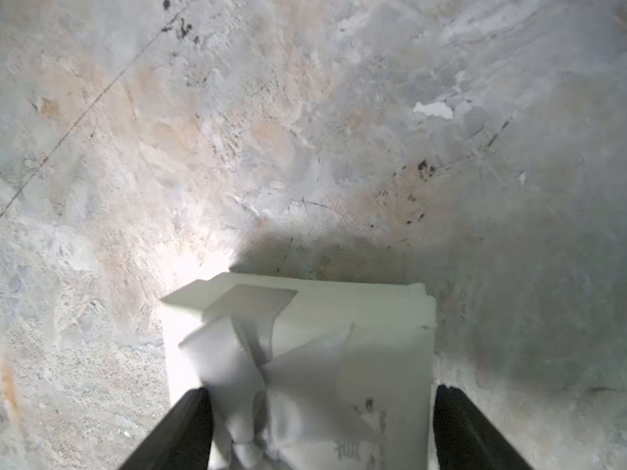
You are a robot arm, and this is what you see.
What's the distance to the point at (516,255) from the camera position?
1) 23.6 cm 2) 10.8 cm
2)

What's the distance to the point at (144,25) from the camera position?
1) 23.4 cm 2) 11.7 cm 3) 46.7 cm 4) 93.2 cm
2)

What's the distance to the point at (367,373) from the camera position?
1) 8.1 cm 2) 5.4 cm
1)

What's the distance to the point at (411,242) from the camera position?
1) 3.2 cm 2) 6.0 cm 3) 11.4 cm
3)

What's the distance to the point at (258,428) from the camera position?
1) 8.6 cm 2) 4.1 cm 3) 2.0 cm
1)

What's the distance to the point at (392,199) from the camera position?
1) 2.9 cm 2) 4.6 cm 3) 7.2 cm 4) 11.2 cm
4)

